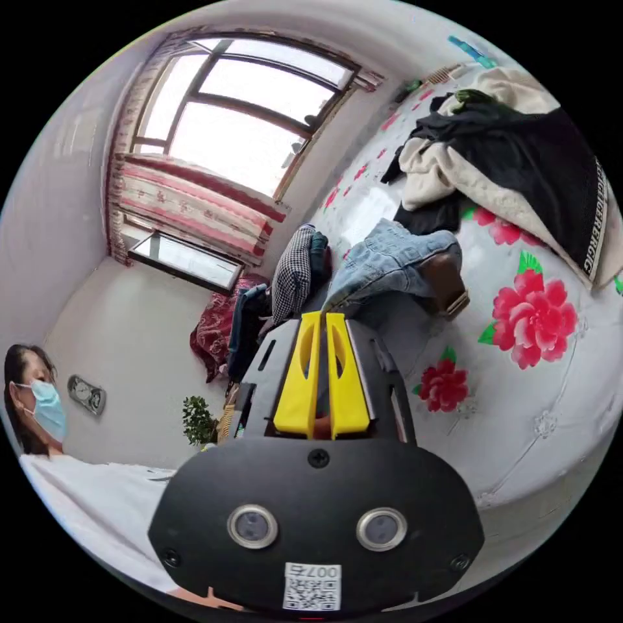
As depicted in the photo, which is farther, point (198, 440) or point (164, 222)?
point (164, 222)

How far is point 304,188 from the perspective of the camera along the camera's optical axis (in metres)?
1.45

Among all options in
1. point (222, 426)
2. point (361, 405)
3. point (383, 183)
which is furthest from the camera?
point (222, 426)

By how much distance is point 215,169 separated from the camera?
52.30 inches

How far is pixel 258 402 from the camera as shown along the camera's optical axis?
0.07 metres

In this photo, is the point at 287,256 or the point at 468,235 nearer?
the point at 468,235

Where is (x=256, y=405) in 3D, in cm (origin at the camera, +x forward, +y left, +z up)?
(6.5, 2.2, -3.4)

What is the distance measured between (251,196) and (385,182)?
4.632 feet

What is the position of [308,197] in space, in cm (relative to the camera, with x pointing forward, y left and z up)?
(150.6, 4.7, 113.2)

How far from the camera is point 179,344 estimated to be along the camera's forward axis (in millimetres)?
1761

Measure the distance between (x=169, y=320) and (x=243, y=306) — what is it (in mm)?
1674

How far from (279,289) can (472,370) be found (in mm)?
655

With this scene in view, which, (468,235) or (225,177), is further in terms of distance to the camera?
(225,177)

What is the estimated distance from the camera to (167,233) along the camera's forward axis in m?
1.77

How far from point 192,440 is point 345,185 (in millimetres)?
2172

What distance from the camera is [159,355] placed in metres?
1.56

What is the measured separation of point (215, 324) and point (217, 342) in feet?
0.67

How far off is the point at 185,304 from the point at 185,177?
4.970ft

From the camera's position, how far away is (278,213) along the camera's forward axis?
159.8cm

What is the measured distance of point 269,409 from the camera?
6.4cm

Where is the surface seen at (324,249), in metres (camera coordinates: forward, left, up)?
(0.739, -0.044, 0.289)

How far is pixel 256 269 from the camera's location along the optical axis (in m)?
2.09

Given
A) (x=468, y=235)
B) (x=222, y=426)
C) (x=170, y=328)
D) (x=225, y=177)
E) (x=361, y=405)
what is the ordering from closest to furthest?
(x=361, y=405), (x=468, y=235), (x=222, y=426), (x=225, y=177), (x=170, y=328)
